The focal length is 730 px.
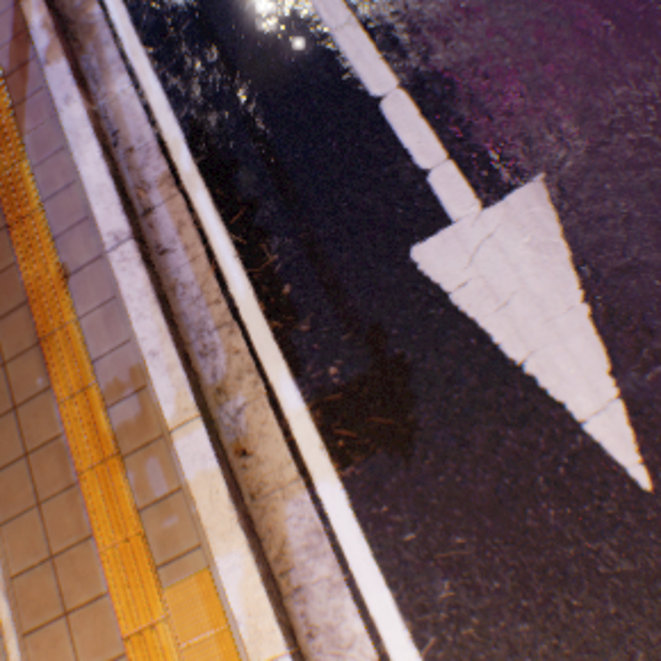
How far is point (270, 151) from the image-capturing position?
505 cm

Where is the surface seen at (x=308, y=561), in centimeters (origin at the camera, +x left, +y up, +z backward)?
(16, -128, -441)

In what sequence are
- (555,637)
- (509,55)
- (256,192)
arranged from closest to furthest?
(555,637) → (509,55) → (256,192)

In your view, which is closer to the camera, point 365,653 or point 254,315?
point 365,653

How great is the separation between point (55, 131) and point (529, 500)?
4.22 m

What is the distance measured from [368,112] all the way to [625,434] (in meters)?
2.48

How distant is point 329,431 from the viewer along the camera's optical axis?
454 centimetres

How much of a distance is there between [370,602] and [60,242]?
3.17 metres

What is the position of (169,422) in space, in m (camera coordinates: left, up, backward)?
(1.03, -0.56, -4.62)

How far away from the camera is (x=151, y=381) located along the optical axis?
4718 millimetres

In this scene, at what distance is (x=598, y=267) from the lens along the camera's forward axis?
14.1 feet

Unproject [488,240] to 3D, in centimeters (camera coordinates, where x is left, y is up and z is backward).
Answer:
(-92, 57, -449)

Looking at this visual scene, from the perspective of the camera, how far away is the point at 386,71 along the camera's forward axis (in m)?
4.91

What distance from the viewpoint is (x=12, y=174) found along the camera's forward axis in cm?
546

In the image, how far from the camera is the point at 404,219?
4.67 meters

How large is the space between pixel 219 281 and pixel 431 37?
7.24ft

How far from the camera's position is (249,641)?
13.9 feet

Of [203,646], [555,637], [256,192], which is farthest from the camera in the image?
[256,192]

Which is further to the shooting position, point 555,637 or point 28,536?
point 28,536

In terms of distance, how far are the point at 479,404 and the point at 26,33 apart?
4.76m

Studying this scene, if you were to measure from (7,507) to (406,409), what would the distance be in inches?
107

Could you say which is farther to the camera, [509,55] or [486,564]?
[509,55]

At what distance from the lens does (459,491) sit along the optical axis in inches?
168
